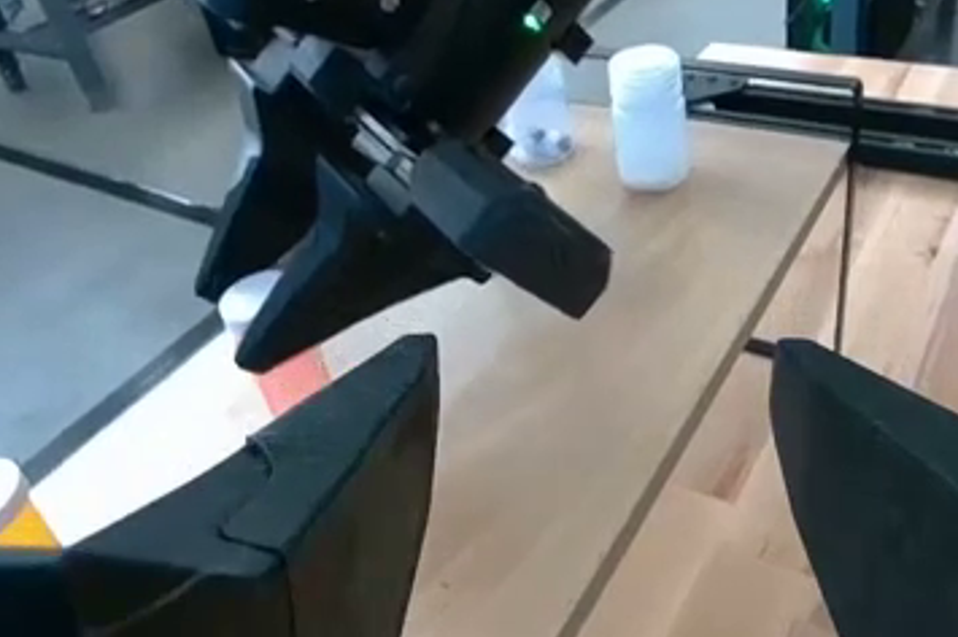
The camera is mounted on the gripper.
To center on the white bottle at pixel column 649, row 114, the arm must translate right.
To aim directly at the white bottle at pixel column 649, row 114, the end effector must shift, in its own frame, down.
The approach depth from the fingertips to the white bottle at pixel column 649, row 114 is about 300 millimetres.
